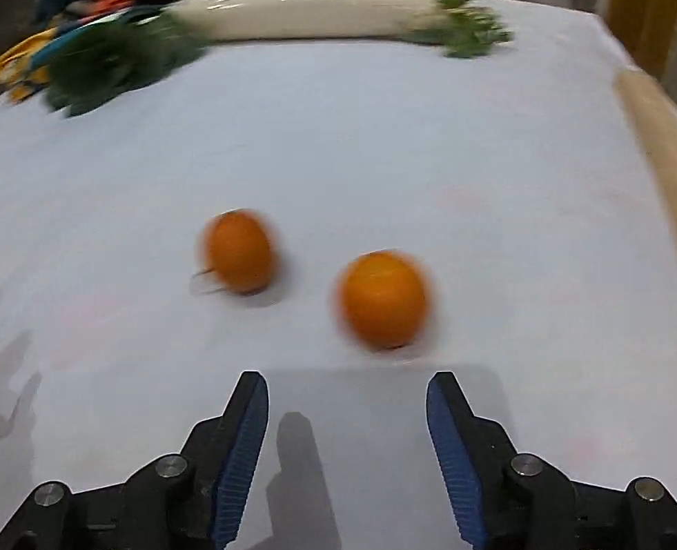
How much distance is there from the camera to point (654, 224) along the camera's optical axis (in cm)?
17.9

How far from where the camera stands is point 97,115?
326 millimetres

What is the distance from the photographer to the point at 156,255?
0.652 feet

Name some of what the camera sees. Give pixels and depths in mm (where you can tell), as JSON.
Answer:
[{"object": "stem", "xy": [207, 272]}, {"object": "long white radish", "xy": [308, 4], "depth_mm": 332}]

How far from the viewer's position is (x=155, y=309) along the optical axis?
0.581 ft

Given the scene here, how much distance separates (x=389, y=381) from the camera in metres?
0.146

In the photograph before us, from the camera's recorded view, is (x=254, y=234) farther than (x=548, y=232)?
No

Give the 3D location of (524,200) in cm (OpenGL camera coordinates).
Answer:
(9.3, 3.7, -19.7)

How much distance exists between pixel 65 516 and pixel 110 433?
3.64 inches

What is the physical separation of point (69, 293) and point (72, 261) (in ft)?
0.079

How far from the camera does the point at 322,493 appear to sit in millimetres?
123

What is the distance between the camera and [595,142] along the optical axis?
226 mm

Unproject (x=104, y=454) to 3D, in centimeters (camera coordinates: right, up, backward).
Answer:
(-9.0, -6.9, -13.5)

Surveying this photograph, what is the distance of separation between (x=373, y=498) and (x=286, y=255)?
110 mm

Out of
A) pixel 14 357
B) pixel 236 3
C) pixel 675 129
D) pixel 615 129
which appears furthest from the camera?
pixel 236 3

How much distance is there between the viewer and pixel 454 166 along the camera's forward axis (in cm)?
21.8

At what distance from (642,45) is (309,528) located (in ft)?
2.155

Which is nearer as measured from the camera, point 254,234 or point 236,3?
point 254,234
